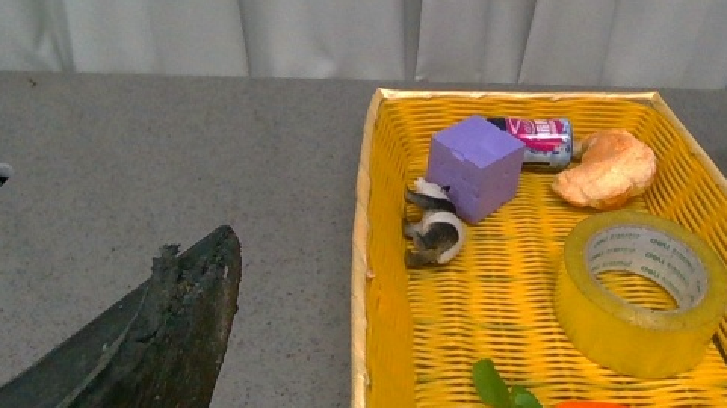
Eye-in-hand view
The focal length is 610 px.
distance left right from fingers to the tape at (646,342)? Give it in centimetres. Round it.
right 12
How far away does the tape sit from the point where this was shot? Give it in centimetres. Round it.
37
Find the gripper-frame vertical offset from the pointing axis to the tape. Give it in centimetres. Round it.
down 23
